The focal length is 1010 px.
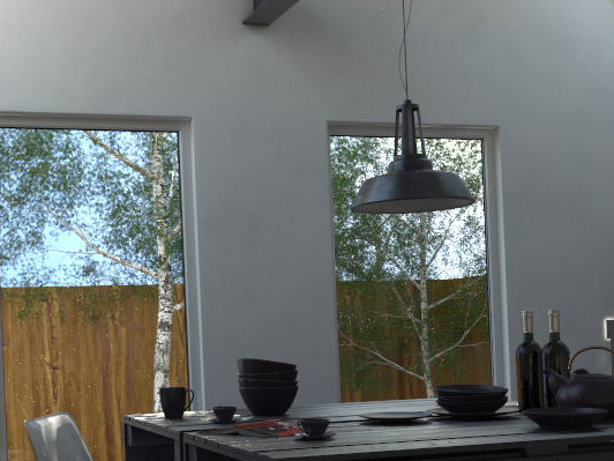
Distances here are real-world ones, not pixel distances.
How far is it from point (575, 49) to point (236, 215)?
215cm

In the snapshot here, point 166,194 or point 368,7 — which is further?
point 368,7

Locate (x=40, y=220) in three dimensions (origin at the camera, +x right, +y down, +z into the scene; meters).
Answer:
(-1.23, -0.05, 4.58)

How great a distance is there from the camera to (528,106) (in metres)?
5.61

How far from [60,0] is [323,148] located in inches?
56.6

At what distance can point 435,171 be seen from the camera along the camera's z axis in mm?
3520

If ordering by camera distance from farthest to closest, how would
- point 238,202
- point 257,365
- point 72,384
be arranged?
point 238,202
point 72,384
point 257,365

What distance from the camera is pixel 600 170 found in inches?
227

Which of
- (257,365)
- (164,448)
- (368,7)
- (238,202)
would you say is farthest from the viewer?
(368,7)

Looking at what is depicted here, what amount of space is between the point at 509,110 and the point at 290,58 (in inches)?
48.9

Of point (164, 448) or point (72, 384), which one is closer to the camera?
point (164, 448)

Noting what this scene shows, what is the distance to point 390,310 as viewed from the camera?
524 cm

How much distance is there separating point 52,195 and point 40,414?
1015 millimetres

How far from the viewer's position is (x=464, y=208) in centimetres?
548

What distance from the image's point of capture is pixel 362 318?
5.18 m

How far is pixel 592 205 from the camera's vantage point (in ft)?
18.7

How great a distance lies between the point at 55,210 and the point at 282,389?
5.29ft

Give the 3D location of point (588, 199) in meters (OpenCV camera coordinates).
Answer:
(1.48, -0.15, 5.70)

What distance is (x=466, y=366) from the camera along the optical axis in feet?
17.7

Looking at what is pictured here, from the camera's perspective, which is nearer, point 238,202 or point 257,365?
point 257,365

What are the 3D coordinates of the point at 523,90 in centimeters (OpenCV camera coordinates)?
(112, -72, 561)

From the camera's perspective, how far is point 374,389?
5160 millimetres

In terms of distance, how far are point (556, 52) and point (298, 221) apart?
5.79 ft
